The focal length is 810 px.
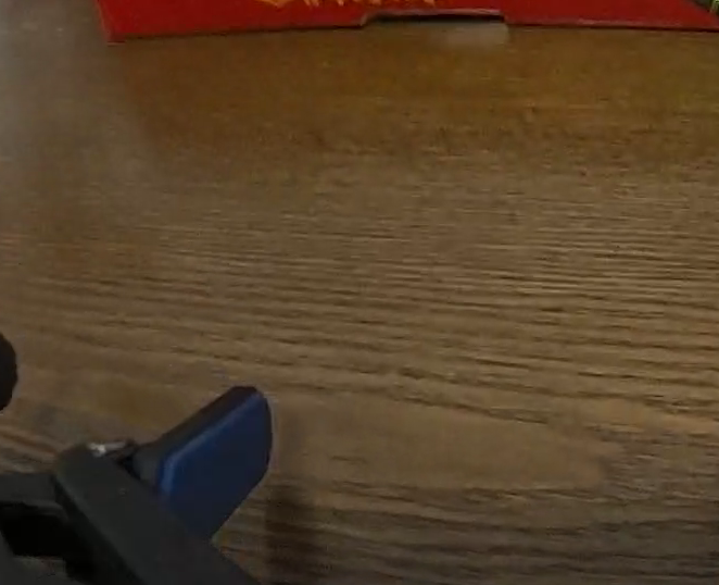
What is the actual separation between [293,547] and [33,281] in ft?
0.424

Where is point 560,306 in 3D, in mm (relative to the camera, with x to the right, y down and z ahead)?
(48, 4, 191)

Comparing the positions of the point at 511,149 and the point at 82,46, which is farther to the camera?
the point at 82,46

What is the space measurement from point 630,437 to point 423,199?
9.9cm

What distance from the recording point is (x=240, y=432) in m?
0.125

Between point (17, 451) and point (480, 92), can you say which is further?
point (480, 92)

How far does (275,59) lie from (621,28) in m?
0.138

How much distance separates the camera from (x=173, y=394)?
0.631 feet

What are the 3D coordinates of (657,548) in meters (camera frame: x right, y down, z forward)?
(0.054, 0.050, 0.140)

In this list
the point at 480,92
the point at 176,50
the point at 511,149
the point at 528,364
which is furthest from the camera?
the point at 176,50

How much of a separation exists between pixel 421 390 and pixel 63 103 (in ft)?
0.734

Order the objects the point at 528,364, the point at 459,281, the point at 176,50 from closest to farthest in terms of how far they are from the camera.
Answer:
the point at 528,364
the point at 459,281
the point at 176,50

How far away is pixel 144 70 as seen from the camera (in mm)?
332

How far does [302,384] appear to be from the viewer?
188mm

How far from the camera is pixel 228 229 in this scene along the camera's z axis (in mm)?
237

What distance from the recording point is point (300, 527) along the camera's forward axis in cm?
16.0

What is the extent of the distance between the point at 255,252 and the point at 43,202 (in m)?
0.094

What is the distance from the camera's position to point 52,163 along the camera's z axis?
0.942ft

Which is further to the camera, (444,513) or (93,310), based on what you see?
(93,310)

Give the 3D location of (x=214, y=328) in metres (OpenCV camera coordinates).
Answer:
(-0.038, 0.010, 0.207)

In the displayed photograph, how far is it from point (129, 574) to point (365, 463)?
9.9 cm

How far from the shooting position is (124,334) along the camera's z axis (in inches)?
8.33

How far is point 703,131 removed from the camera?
232 millimetres
